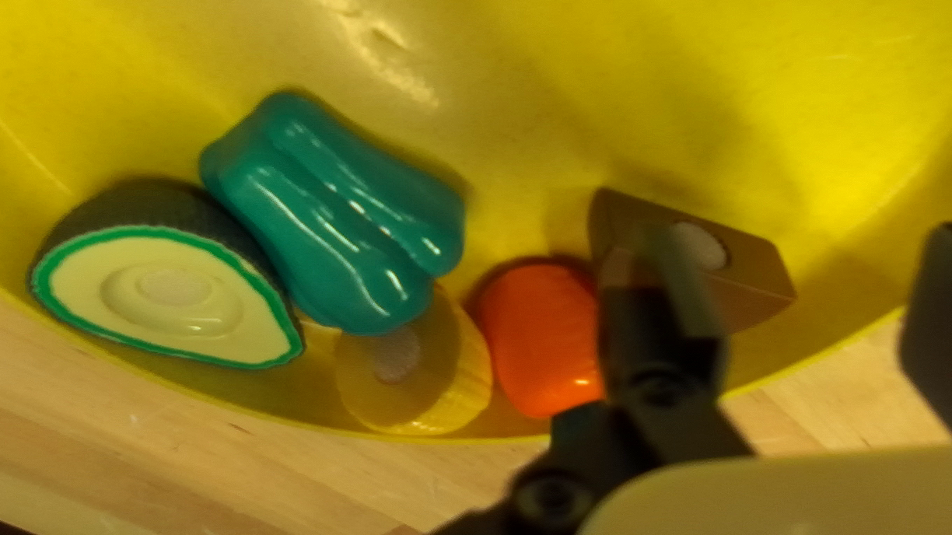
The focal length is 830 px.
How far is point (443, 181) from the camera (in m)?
0.194
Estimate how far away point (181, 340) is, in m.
0.200
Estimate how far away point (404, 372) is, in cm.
20.7
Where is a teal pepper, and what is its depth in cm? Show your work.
Location: (353, 218)
Edge pixels: (217, 140), (432, 288)
Apparent size = sqrt((432 - 217)^2 + (288 - 140)^2) = 261 px
Real size: about 5.7 cm
Distance = focal length * real size / apparent size = 830 * 5.7 / 261 = 18.1 cm
